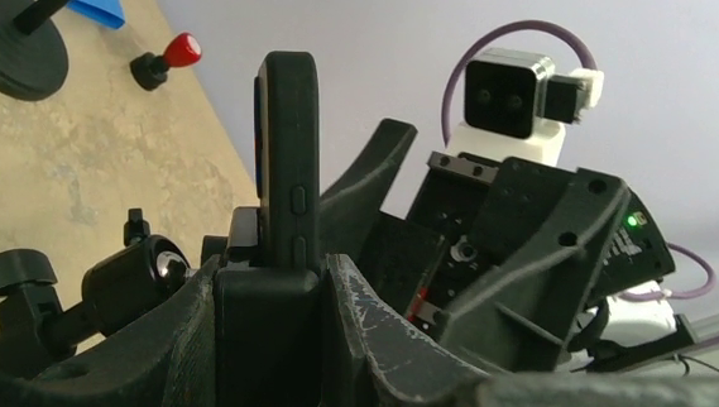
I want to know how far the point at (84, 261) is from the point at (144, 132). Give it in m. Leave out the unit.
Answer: 0.196
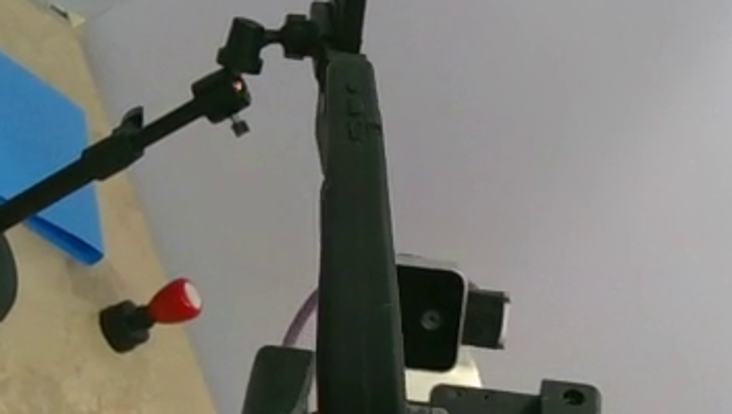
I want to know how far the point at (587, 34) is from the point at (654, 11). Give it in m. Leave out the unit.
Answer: 0.067
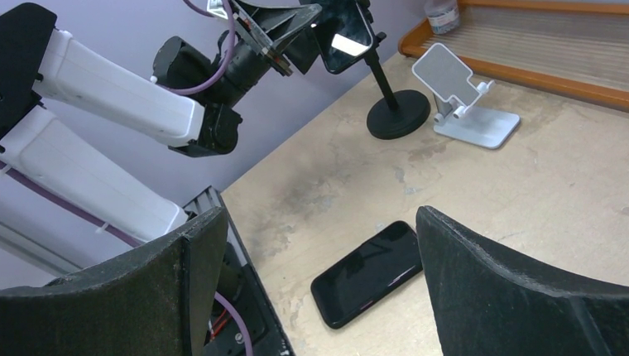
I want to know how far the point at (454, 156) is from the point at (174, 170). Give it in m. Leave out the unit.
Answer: 0.526
